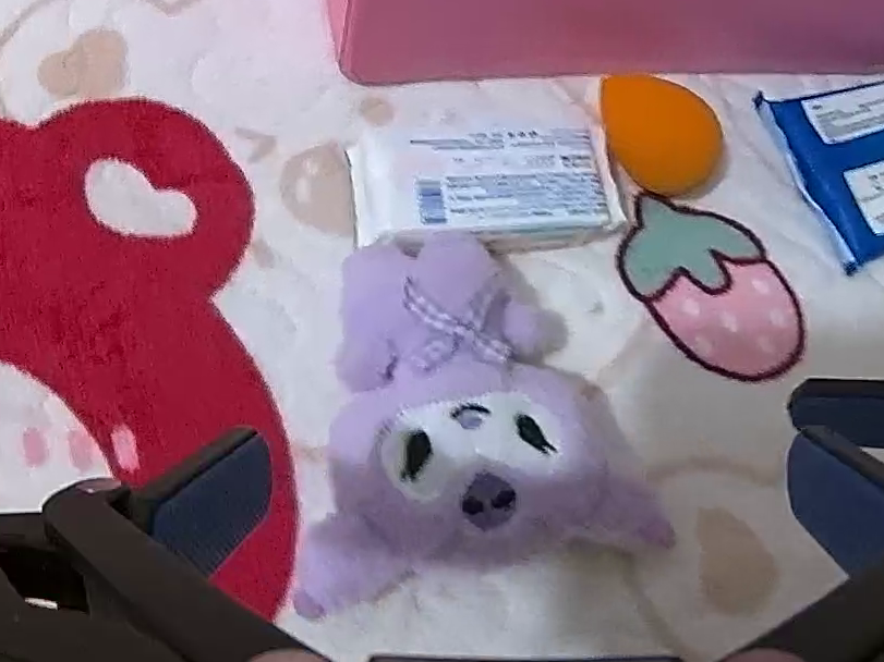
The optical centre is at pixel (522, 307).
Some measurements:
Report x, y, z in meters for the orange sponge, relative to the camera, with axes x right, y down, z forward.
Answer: (0.049, -0.039, 0.279)
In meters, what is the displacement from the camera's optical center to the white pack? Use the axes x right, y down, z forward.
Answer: (-0.003, -0.020, 0.266)
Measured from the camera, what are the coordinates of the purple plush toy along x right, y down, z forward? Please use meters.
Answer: (-0.014, 0.054, 0.203)
